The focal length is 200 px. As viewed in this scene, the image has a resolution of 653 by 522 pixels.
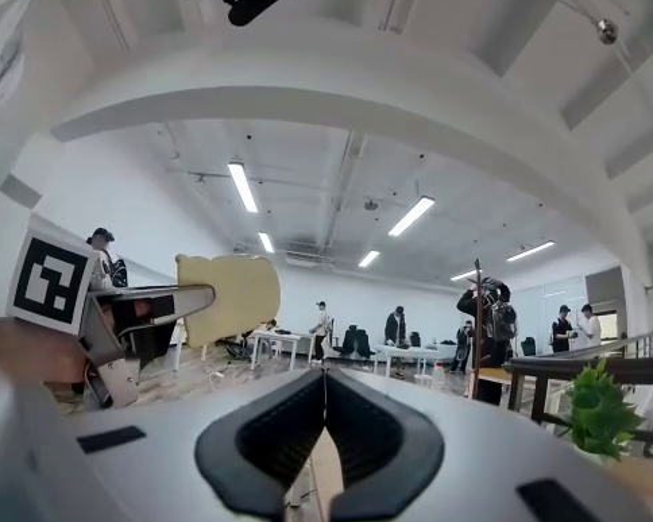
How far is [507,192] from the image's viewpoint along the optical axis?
2.996 meters

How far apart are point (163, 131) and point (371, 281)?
608.6 cm

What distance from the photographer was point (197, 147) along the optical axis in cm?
275.4

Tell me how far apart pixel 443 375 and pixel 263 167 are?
3.594 meters

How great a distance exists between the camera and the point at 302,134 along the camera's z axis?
100.10 inches

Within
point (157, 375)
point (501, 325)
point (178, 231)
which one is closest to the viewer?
point (501, 325)

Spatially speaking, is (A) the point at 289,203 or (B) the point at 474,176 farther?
(A) the point at 289,203

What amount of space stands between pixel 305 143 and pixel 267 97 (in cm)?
198.5

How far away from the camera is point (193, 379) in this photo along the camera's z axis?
236.6cm

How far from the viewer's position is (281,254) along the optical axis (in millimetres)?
6327

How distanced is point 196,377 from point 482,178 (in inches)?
221.31

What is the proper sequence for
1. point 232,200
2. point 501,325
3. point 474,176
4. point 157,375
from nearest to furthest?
point 501,325, point 157,375, point 474,176, point 232,200

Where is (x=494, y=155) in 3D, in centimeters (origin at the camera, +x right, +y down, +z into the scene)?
(102.9, -65.9, 97.9)

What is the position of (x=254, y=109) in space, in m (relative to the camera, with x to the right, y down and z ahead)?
(-0.397, -0.846, 0.965)

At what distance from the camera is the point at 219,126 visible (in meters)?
2.392

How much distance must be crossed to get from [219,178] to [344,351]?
545.8 centimetres

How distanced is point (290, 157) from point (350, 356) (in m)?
5.426

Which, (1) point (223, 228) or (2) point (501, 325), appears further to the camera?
(1) point (223, 228)

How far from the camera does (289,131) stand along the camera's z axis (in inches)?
98.89

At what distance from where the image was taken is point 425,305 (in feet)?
20.255

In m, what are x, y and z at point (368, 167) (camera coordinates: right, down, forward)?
(0.704, -1.550, 3.215)

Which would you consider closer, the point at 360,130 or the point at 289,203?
the point at 360,130

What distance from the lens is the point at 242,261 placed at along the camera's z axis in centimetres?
25.5
